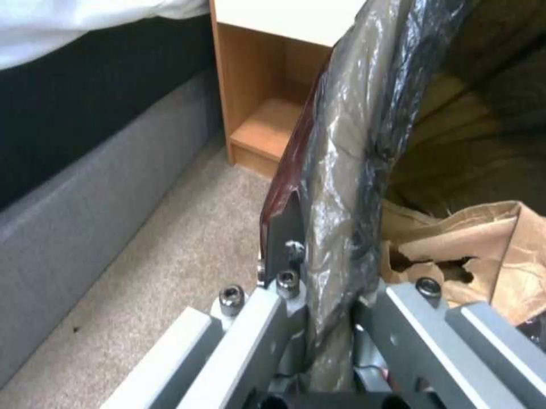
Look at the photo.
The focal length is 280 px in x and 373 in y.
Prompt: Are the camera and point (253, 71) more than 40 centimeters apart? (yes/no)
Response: Yes.

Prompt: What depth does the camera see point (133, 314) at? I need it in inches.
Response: Approximately 19.1 inches.

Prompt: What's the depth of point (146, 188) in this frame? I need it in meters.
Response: About 0.580 meters from the camera.

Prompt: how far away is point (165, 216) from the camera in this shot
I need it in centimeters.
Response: Looks like 62.0 centimeters.

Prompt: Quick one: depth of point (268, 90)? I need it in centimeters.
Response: 78.4 centimeters.

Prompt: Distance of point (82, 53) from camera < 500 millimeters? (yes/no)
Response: Yes.

